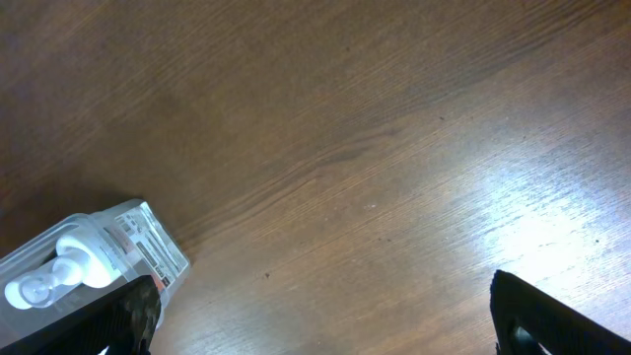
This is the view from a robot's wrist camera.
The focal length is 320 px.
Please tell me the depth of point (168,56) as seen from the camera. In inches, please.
13.5

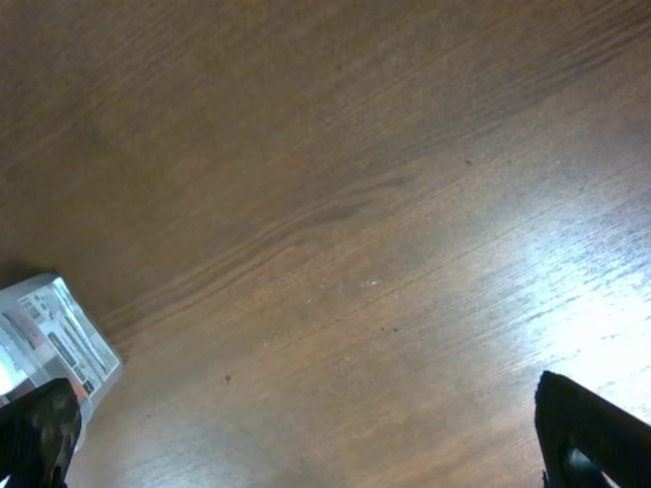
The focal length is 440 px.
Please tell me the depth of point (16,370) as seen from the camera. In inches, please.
11.2

